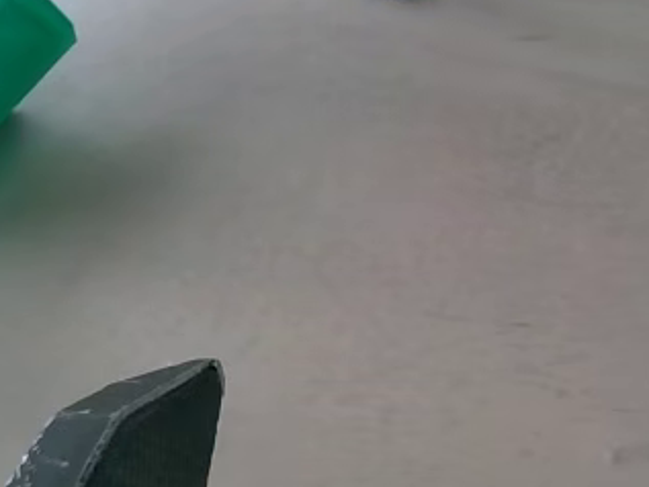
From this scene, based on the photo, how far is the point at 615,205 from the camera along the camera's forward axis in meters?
0.28

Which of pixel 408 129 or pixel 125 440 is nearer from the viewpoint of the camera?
pixel 125 440

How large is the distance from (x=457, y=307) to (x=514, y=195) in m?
0.07

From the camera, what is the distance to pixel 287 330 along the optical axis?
223 millimetres

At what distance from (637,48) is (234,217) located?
23.2 centimetres

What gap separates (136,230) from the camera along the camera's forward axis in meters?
0.26

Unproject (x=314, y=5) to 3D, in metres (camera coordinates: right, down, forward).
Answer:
(-0.004, -0.119, 0.423)

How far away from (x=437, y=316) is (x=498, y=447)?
51mm

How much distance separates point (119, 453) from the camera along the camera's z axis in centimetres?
7.3

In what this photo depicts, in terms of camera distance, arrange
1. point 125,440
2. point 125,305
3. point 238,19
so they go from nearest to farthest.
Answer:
point 125,440, point 125,305, point 238,19

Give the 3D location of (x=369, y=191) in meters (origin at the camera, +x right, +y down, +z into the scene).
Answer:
(0.016, -0.018, 0.282)

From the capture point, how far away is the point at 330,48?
1.254 ft

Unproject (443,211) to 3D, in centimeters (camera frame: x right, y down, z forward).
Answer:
(4.0, -1.1, 27.1)

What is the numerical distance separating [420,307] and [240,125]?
0.12 meters

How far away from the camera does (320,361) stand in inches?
8.36

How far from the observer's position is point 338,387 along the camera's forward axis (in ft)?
0.67

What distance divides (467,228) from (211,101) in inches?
4.98

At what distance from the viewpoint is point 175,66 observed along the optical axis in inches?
14.27

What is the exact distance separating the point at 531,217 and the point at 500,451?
106 millimetres

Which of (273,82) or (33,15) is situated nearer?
(33,15)

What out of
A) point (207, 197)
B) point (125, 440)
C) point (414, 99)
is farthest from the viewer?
point (414, 99)

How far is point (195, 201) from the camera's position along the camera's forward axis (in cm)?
27.7

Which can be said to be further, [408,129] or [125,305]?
[408,129]
